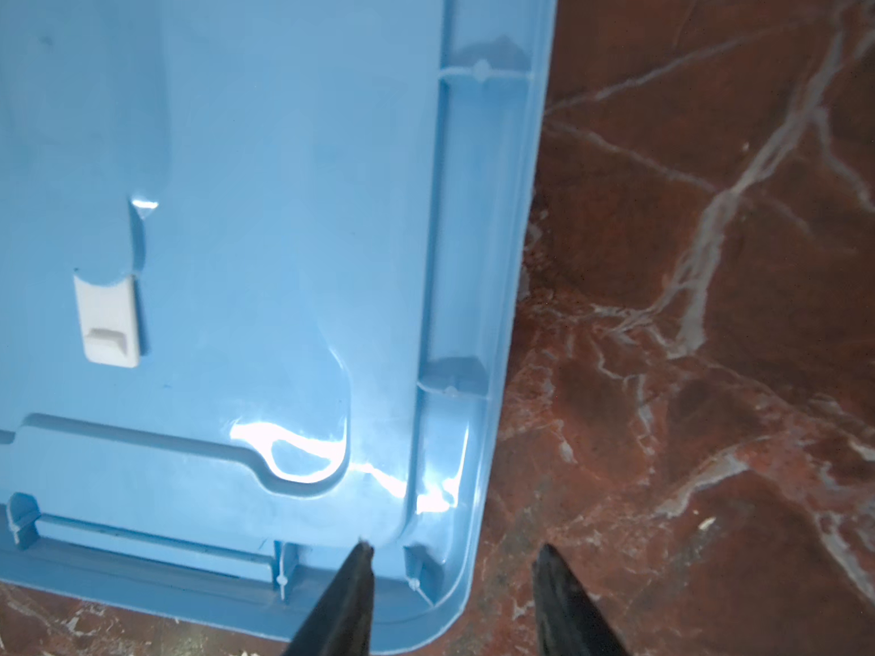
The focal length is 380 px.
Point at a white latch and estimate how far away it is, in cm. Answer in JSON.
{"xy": [106, 307], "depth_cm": 12.0}
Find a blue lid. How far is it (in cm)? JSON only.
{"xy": [222, 196], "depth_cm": 10.6}
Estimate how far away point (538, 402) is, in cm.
11.9
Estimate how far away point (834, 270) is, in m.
0.099
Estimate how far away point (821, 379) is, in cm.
10.7
